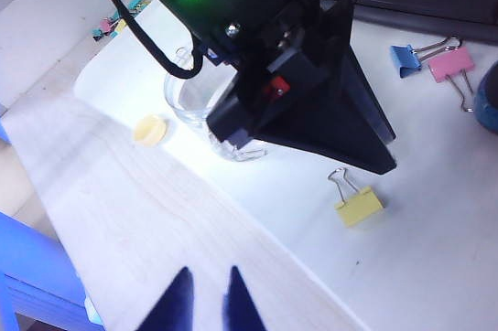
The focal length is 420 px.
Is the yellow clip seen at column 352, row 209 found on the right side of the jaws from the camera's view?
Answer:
Yes
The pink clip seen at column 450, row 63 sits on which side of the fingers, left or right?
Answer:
Right
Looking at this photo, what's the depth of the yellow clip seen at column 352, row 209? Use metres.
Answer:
0.259 metres
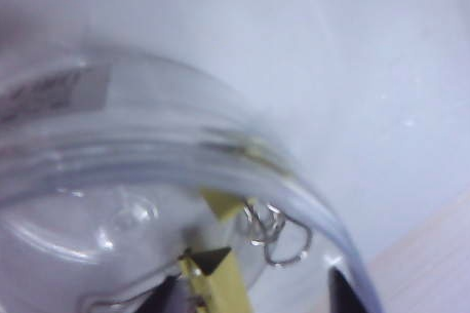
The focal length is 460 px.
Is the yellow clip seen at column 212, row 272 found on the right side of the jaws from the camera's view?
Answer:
No
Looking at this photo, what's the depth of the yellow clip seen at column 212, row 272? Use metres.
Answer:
0.126 metres
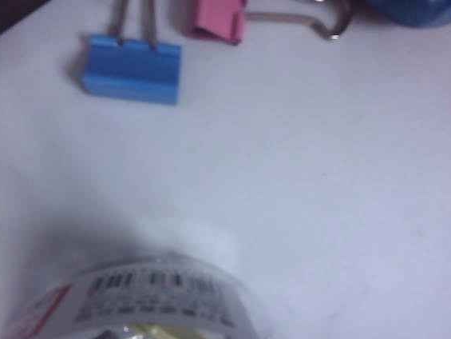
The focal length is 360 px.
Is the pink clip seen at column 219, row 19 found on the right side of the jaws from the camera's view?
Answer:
Yes
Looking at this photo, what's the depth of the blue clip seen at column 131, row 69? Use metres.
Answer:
0.099 metres
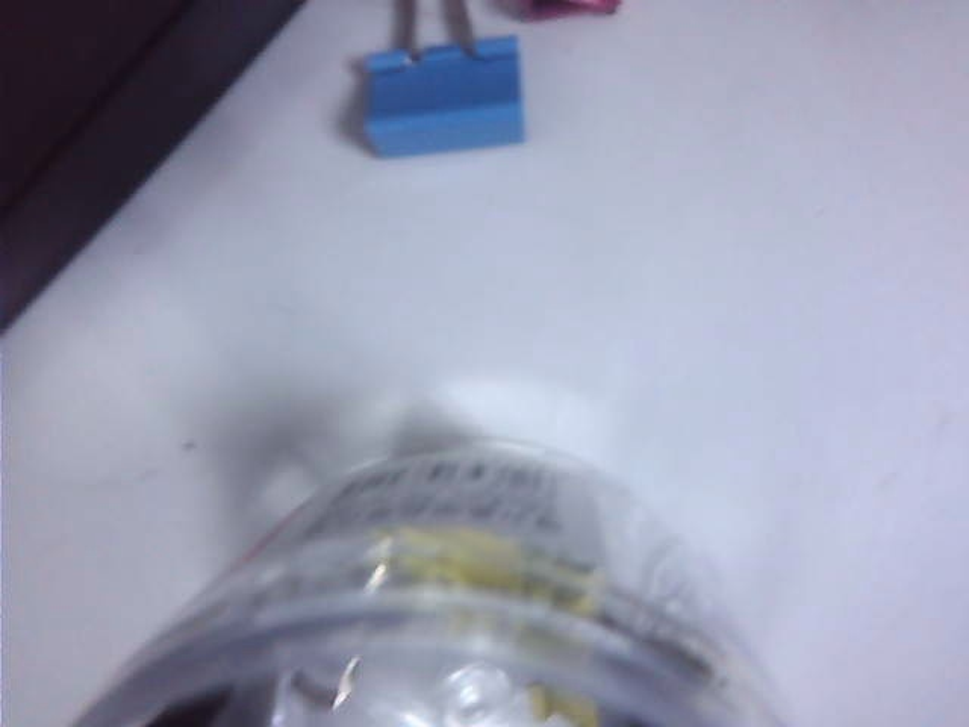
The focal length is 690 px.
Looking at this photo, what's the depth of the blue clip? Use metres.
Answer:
0.111 metres
